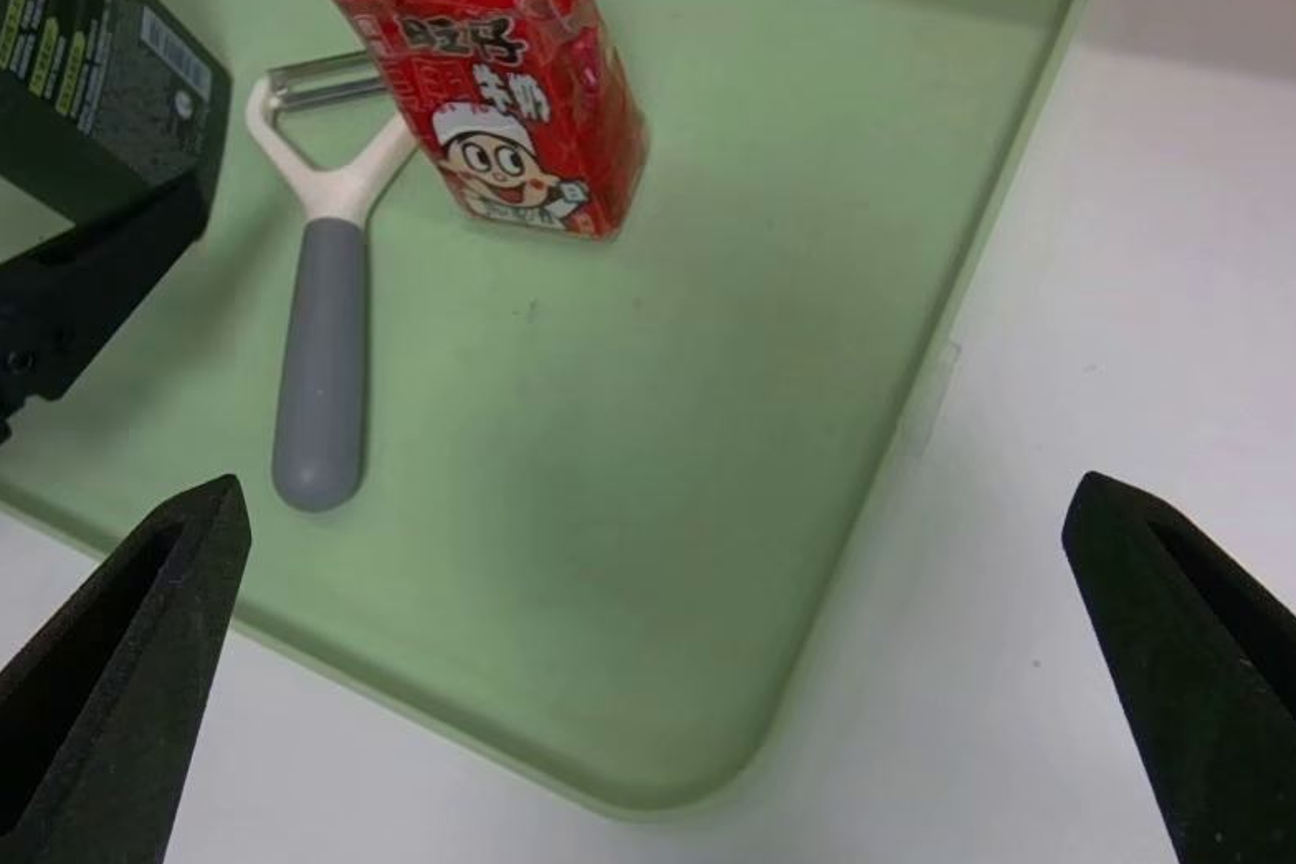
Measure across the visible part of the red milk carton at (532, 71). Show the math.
Real size ≈ 5.4 cm
Endpoints: (409, 120), (612, 41)
Size in pixels = √((612 − 409)² + (120 − 41)²) = 218 px
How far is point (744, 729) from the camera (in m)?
0.261
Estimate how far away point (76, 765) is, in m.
0.080
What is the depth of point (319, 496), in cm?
29.2
